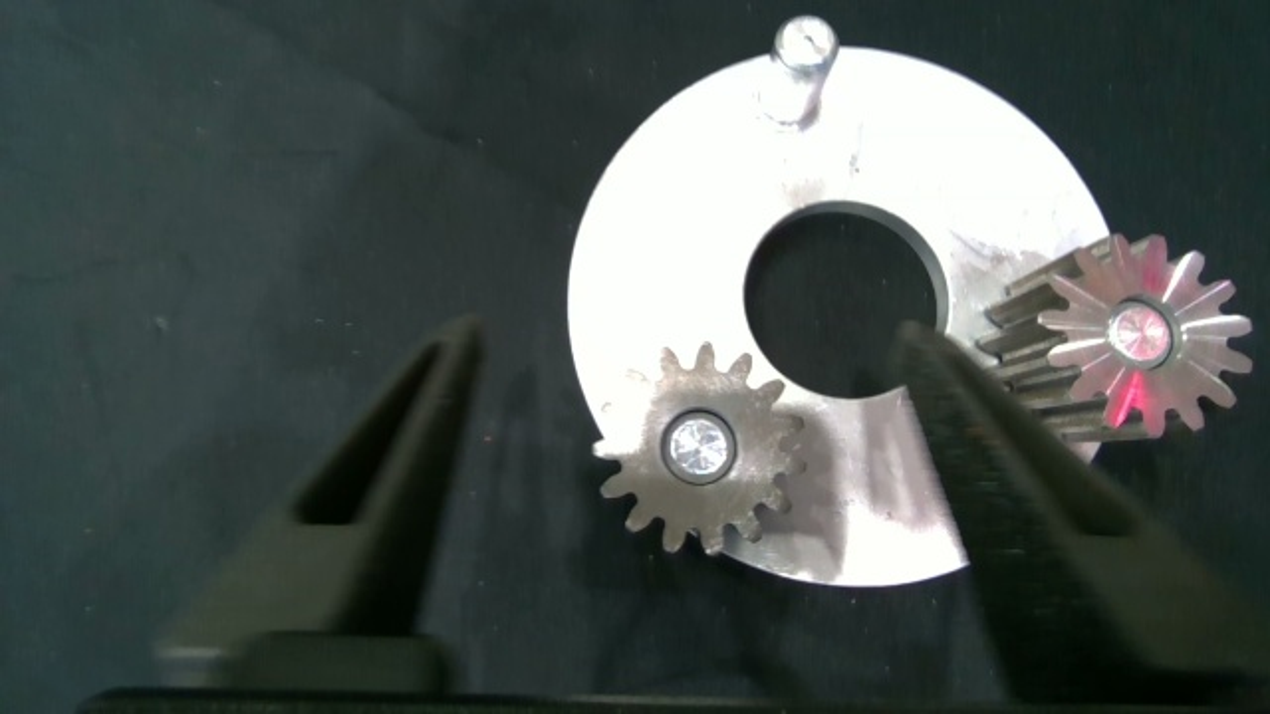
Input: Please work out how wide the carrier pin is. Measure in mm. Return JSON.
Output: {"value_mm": 15}
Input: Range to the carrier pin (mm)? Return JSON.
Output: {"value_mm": 139}
